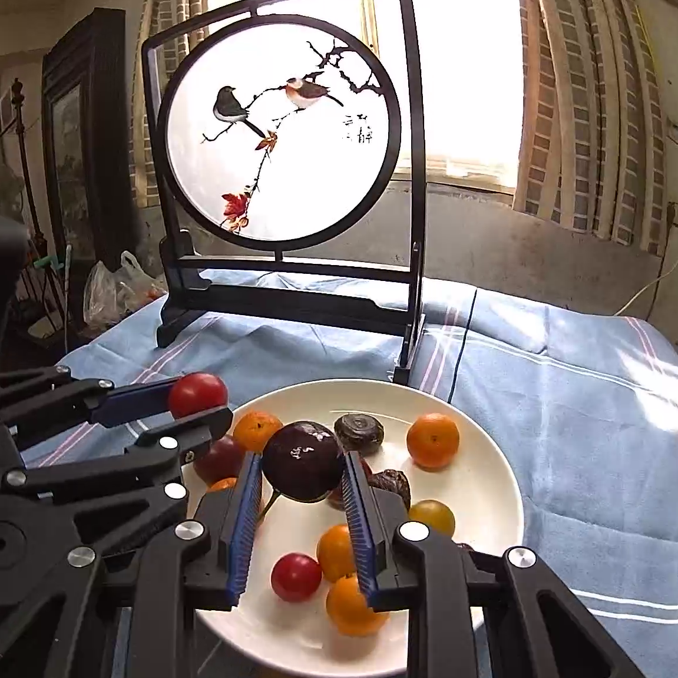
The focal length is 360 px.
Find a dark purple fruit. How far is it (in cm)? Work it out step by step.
Pixel: (303, 460)
Opposite edges: (281, 428), (328, 496)
Size in the image = √((328 − 281)² + (496 − 428)²) = 83 px
Physical size ≈ 2.8 cm
Distance from the camera = focal length × physical size ÷ size in the image = 360 × 2.8 ÷ 83 = 12.1 cm
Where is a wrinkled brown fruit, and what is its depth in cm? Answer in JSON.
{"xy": [357, 432], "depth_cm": 29.0}
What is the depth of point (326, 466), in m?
0.11
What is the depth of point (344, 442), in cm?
29.3
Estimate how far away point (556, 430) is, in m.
0.30
